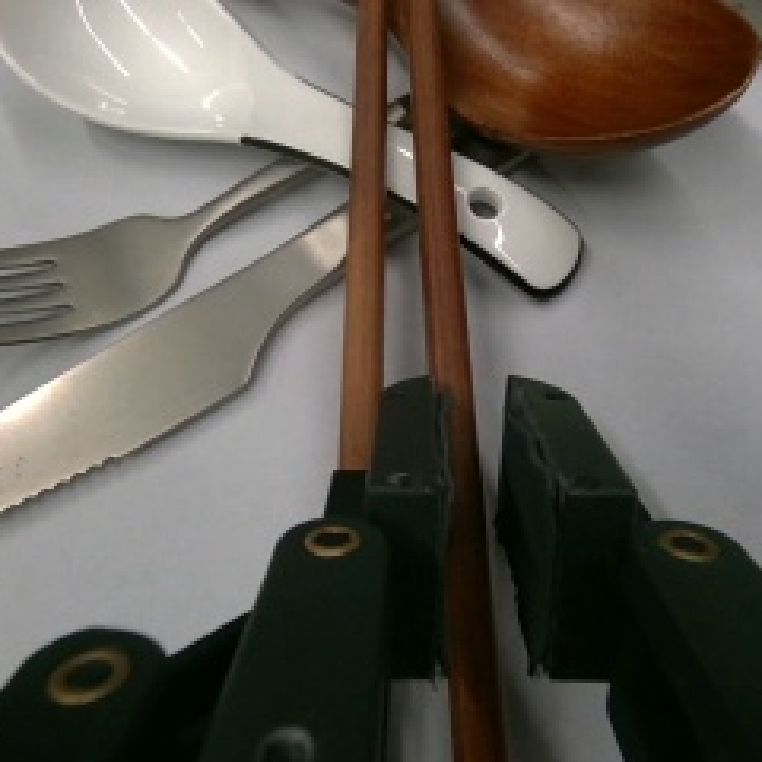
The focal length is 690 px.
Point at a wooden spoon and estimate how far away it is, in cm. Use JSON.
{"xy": [579, 74], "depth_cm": 12.6}
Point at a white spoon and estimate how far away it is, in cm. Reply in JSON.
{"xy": [150, 65], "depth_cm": 14.5}
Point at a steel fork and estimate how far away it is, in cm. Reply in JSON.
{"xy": [61, 287], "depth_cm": 13.4}
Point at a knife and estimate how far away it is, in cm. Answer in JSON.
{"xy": [179, 366], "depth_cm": 12.7}
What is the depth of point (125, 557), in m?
0.12
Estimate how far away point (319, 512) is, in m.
0.12
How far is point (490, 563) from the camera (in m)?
0.09
